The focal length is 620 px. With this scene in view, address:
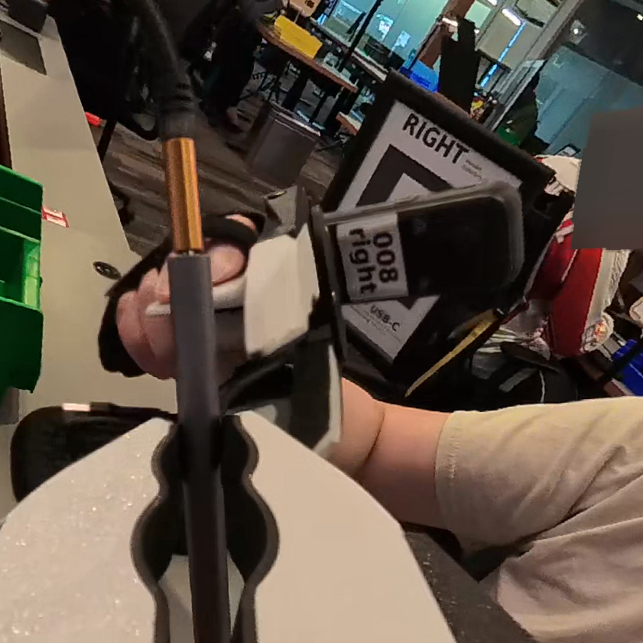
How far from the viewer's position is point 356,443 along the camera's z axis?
50.6 centimetres

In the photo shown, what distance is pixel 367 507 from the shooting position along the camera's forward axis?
9.8 cm

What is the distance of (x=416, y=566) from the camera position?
0.282 ft

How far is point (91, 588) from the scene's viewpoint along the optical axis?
7.3 cm

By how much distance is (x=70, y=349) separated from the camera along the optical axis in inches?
22.01

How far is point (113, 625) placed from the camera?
2.65 inches

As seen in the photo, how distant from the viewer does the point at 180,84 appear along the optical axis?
126mm

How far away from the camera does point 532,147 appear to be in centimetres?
450.1
